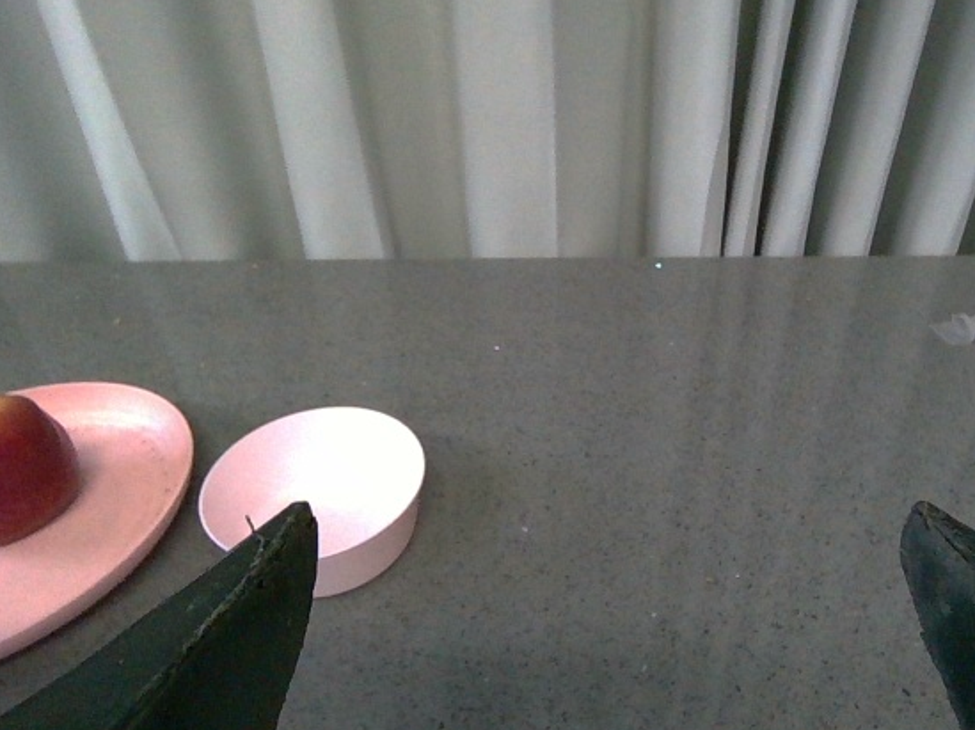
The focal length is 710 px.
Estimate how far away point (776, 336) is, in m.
0.604
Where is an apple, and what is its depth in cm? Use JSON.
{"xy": [31, 475], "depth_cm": 39.9}
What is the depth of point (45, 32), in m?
0.627
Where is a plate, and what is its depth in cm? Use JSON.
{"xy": [130, 436], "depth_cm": 48.3}
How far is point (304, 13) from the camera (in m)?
0.607
